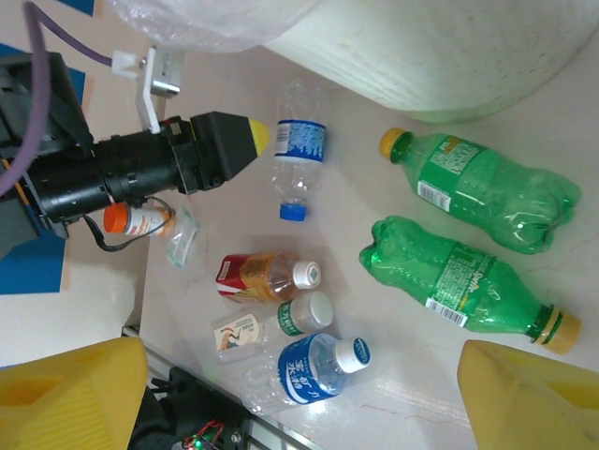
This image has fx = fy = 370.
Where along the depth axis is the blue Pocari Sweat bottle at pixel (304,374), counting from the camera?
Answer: 352 mm
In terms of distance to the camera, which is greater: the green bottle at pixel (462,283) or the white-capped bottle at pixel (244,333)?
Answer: The white-capped bottle
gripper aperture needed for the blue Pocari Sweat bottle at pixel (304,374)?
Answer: 58 mm
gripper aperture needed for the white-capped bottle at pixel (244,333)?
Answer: 47 mm
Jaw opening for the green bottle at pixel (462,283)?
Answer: 56 mm
